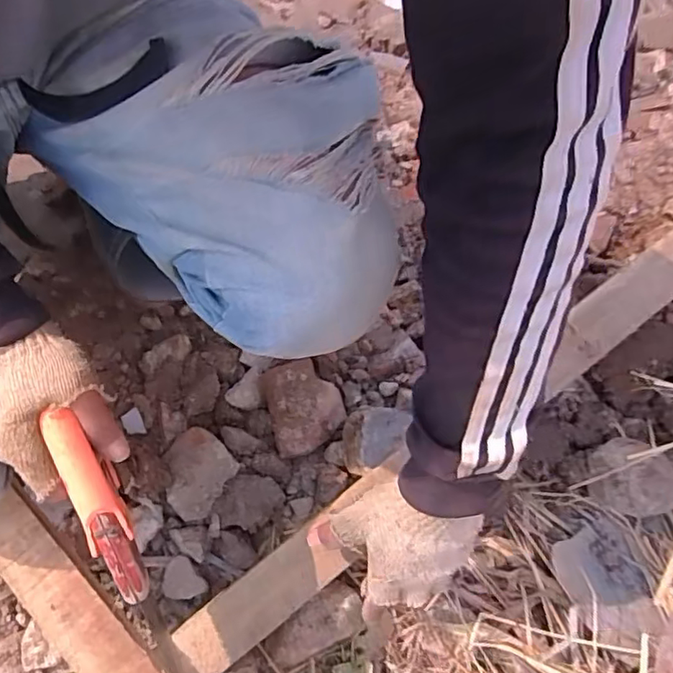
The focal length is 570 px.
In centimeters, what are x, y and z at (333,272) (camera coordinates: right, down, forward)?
(-0.6, -3.0, 29.9)

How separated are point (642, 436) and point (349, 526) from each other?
42.9cm

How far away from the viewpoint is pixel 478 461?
0.36 metres

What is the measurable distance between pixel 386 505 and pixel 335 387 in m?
0.23

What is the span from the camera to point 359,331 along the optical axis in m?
0.34

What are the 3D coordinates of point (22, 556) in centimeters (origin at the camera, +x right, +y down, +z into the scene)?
(-27.8, 19.5, 44.5)

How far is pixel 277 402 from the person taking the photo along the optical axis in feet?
1.99

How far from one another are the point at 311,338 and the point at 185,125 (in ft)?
0.46

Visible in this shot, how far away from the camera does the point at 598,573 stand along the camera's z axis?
0.64m

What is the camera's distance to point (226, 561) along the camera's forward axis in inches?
22.69

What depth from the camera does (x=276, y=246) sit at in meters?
0.30

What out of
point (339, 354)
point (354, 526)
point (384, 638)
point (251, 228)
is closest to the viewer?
point (251, 228)

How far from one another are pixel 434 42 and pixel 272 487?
457 millimetres

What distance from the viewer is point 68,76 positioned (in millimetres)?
390

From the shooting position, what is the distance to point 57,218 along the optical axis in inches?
25.98

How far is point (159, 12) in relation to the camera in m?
0.37

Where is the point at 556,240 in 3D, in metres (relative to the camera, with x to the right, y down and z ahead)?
(0.088, -0.037, 0.274)

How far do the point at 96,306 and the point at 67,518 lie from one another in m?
0.25

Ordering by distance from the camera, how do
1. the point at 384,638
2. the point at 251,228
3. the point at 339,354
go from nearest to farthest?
the point at 251,228, the point at 384,638, the point at 339,354

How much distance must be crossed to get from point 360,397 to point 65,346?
0.36 m

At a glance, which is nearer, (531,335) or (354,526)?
(531,335)
